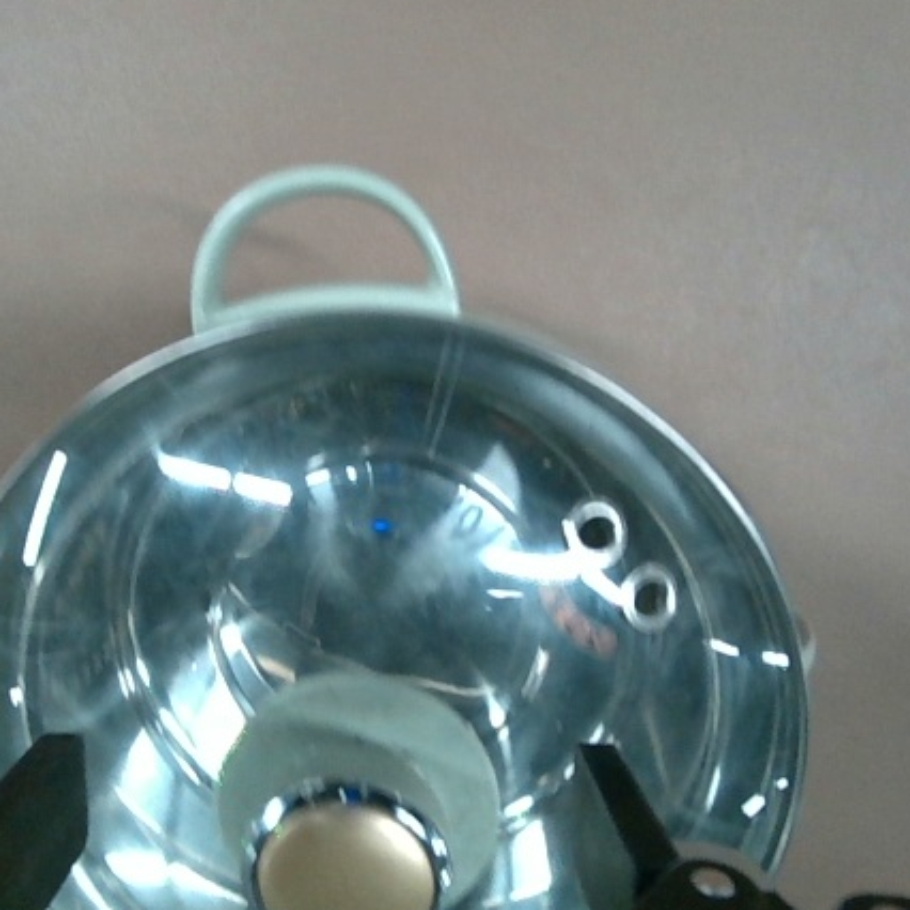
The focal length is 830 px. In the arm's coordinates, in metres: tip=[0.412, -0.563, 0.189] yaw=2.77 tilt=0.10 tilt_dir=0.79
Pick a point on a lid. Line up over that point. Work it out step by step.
Lid: pixel (349, 560)
Spot straight below the gripper: (342, 723)
Offset right in the image ≈ -0.006 m
Offset up in the image ≈ 0.007 m
Image right, in the arm's axes = (cos(yaw), sin(yaw)) = (cos(2.77), sin(2.77)) = (-0.932, 0.363)
Image up, in the arm's axes = (-sin(yaw), cos(yaw)) = (-0.363, -0.932)
Move = offset right * image right + offset up * image up = -0.006 * (-0.932, 0.363) + 0.007 * (-0.363, -0.932) = (0.003, -0.009) m
Goal = tip + move = (0.412, -0.563) + (0.003, -0.009) = (0.415, -0.572) m
Distance to move = sqrt(0.003^2 + (-0.009)^2) = 0.009 m
Lined up before the move (within 0.02 m)? 0.009 < 0.02, so yes
